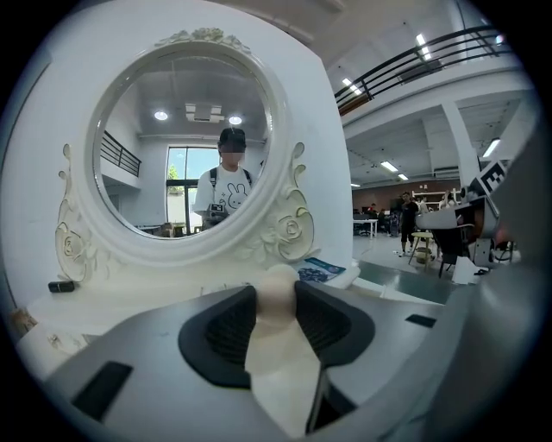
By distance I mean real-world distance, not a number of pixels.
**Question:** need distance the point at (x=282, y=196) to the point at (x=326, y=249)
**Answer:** Roughly 281 mm.

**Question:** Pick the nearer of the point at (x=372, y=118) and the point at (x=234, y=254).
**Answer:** The point at (x=234, y=254).

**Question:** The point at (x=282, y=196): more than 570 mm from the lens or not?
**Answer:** No.

